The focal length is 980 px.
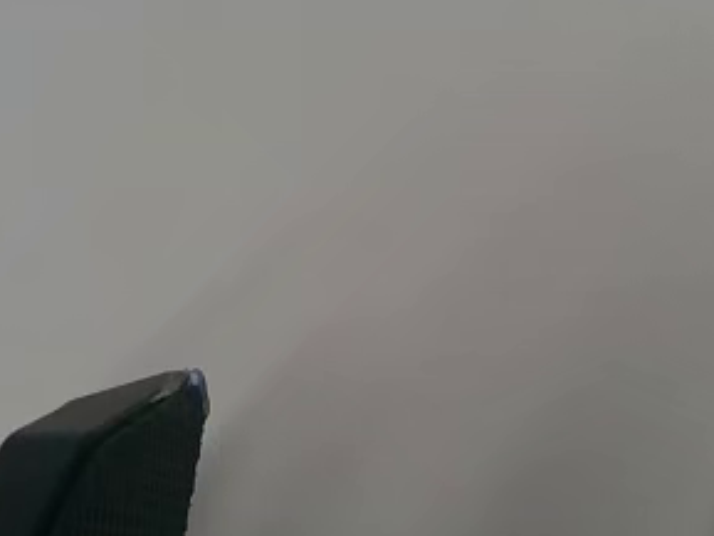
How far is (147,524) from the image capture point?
85 millimetres

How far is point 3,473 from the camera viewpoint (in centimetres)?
7.3

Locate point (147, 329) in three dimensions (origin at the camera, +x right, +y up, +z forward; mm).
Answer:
(-32, -10, 152)

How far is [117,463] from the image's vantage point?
0.260ft

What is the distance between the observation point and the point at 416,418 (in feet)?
0.46

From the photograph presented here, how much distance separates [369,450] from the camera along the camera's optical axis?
0.14m

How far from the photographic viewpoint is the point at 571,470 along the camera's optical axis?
13.4cm

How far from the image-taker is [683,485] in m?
0.13

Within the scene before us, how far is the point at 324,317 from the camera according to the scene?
0.15 meters

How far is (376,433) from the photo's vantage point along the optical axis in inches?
5.46

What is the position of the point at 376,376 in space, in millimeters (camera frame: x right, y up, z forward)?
(3, -16, 145)

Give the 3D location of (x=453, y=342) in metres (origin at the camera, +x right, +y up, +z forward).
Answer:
(0.015, -0.011, 0.149)
